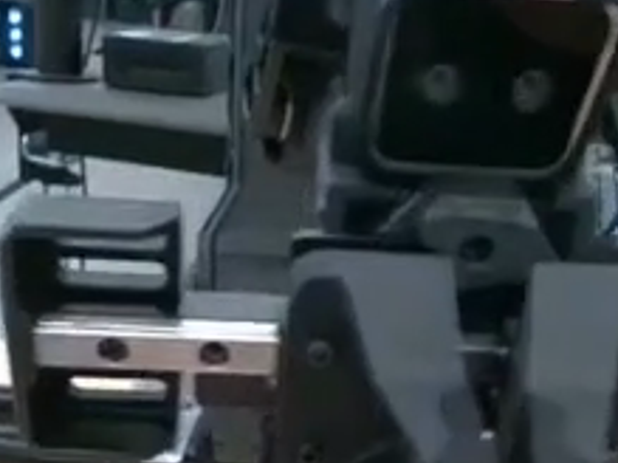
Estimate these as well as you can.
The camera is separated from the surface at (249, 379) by 7.5 inches.
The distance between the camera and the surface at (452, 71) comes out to 7.1 inches.
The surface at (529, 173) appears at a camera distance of 7.8 inches.
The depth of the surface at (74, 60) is 39.0 inches.
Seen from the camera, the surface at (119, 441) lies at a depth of 7.7 inches.
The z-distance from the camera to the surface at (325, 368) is 6.7 inches.
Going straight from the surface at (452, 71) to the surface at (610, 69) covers 1.2 inches.
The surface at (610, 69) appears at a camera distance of 7.1 inches.
